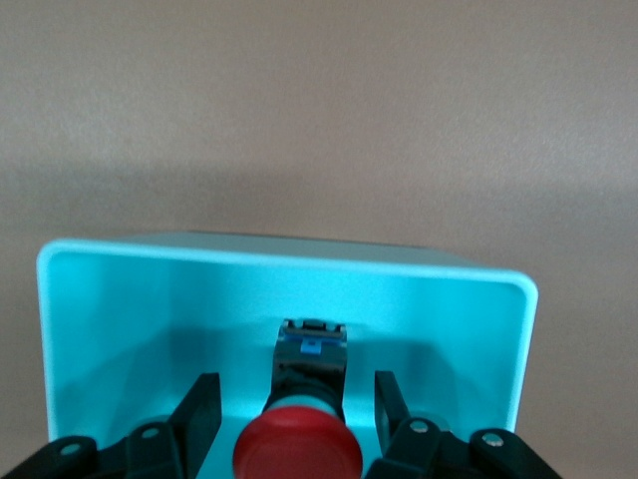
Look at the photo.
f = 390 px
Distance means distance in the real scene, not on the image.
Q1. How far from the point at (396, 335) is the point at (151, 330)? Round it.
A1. 11 centimeters.

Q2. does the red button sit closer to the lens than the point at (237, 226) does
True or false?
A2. True.

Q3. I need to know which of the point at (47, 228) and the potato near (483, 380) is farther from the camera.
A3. No potato visible.

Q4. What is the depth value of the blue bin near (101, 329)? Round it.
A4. 14 centimeters.

